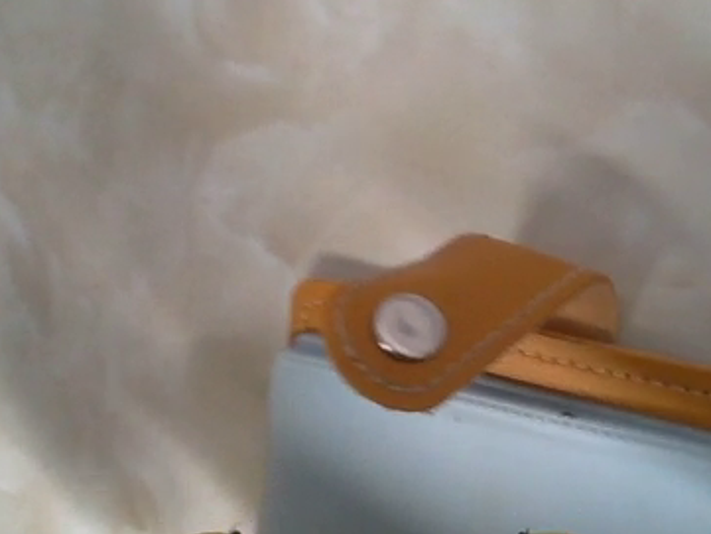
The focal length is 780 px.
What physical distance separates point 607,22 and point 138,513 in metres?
0.150

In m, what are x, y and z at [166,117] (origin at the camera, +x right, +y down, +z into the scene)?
(-0.043, -0.034, 0.180)

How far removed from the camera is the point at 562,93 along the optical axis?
0.428 ft

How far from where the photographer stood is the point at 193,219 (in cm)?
17.6

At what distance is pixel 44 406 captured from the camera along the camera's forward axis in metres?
0.206

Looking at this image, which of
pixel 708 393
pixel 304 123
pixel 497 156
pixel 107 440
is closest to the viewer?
pixel 708 393

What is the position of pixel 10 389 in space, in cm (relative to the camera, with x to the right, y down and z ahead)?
(-9.4, 3.4, 21.4)

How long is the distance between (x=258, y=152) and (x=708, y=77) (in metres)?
0.089

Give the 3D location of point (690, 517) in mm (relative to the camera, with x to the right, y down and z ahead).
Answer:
(52, 39, 117)

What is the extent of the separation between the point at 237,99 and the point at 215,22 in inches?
0.72

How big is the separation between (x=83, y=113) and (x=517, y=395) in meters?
0.130

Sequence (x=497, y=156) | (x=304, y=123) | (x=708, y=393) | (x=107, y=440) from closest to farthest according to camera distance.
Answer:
1. (x=708, y=393)
2. (x=497, y=156)
3. (x=304, y=123)
4. (x=107, y=440)

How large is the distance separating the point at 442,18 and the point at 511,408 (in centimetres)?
7.1

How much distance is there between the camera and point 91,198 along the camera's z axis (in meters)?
0.194

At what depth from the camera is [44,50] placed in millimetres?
203

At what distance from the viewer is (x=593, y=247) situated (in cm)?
12.8

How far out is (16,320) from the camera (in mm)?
212

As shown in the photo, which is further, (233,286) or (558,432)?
(233,286)

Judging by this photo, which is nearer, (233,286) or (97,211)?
(233,286)

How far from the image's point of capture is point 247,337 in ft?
0.552

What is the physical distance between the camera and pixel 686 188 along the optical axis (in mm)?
120

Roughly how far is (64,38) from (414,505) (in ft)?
0.474

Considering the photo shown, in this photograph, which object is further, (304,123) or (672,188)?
(304,123)
